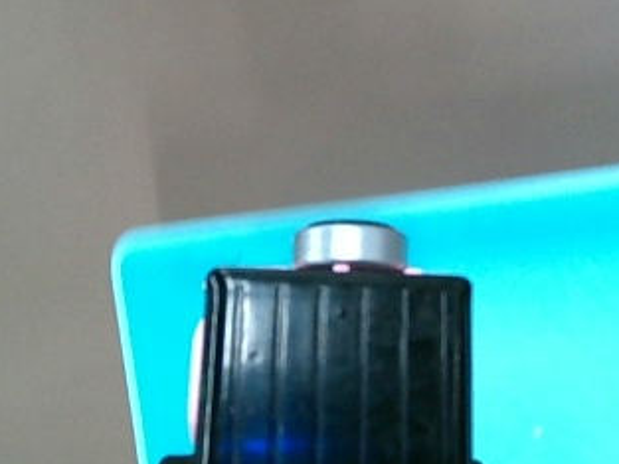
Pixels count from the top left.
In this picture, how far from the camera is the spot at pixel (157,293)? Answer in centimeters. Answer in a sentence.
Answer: The spot at pixel (157,293) sits 36.0 centimeters from the camera.
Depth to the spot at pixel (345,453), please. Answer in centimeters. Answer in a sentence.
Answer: Along the camera's viewing axis, the spot at pixel (345,453) is 13.6 centimeters out.
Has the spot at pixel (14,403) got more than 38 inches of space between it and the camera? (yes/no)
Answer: No
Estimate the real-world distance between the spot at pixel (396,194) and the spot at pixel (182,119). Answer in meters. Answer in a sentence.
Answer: As the crow flies, the spot at pixel (396,194) to the spot at pixel (182,119) is 0.131 meters.
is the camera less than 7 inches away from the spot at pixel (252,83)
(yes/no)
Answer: No
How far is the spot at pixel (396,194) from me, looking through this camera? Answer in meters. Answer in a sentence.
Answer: The estimated depth of the spot at pixel (396,194) from the camera is 0.396 meters.
